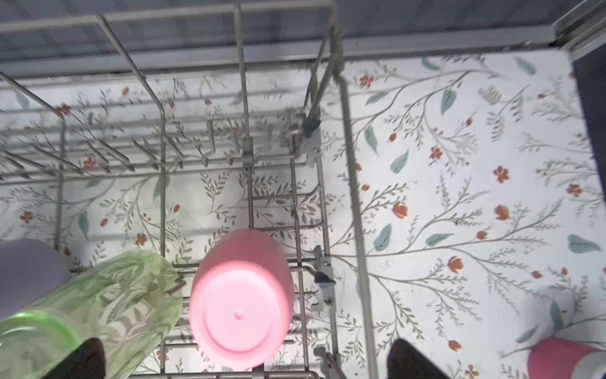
sensor-to-spot at pixel <91, 116> distance:
0.309 metres.
the spot at pixel <269, 59> depth estimate:
0.356 metres.
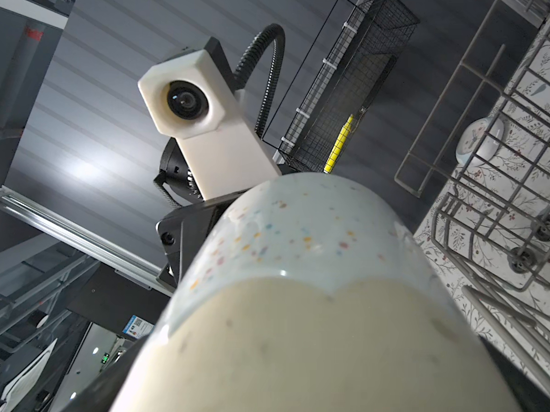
sensor-to-spot at pixel <100, 92> distance:
0.767 metres.
the spot at pixel <281, 137> depth estimate:
0.757 metres.
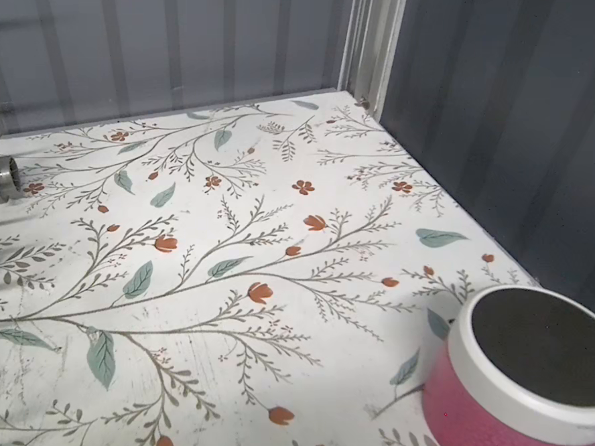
sensor-to-spot at pixel <580, 114> distance:
0.321 metres.
the spot at pixel <181, 87> depth estimate:
0.459 metres.
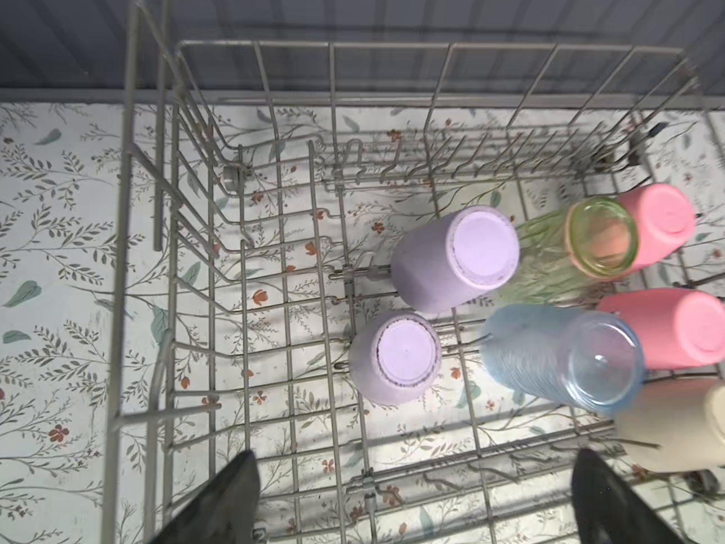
sensor-to-spot at pixel <273, 518> distance:
0.377 metres.
the spot at pixel <381, 446> depth estimate:
0.395 metres.
